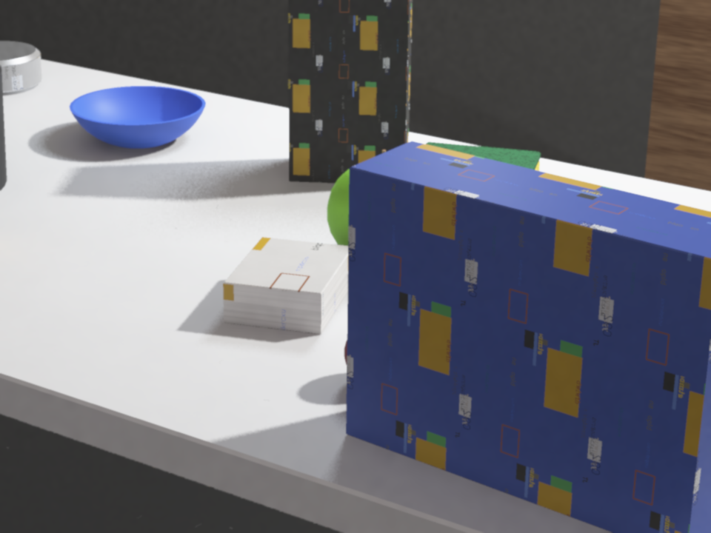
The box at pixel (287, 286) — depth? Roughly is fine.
~1.04 metres.
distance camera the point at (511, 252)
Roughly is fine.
~0.80 metres.
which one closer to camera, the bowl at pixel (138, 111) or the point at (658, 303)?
The point at (658, 303).
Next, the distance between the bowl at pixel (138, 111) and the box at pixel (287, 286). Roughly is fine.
~0.47 metres.
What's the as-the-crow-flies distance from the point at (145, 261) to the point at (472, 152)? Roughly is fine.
~0.30 metres.
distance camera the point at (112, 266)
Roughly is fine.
~1.14 metres.
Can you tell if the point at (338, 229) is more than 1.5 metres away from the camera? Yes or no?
No.
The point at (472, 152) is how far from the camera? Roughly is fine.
~1.28 metres.
